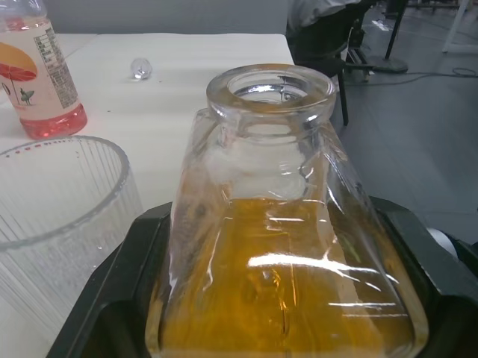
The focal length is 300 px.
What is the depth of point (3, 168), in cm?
13.2
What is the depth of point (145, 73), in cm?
44.2
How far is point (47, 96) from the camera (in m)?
0.29
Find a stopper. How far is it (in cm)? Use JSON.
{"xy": [139, 69], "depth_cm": 44.1}
